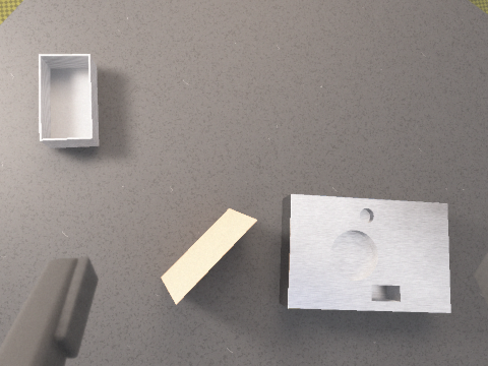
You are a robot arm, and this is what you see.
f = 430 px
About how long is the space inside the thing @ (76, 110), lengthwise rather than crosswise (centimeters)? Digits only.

9

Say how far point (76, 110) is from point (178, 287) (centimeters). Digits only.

24

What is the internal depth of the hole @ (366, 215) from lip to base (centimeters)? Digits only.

1

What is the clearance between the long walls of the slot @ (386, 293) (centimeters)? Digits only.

2

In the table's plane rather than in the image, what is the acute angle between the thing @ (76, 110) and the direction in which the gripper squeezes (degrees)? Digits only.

86

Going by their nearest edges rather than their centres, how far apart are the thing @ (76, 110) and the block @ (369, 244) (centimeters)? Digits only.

22

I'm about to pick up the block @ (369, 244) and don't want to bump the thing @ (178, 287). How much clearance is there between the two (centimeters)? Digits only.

4

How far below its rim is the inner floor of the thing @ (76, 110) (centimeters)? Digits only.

3

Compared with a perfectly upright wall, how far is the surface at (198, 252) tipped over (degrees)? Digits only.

18

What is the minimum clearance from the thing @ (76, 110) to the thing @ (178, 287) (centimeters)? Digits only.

16

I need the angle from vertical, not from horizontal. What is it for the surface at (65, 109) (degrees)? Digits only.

90

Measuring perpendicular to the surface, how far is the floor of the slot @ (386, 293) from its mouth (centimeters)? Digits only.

3

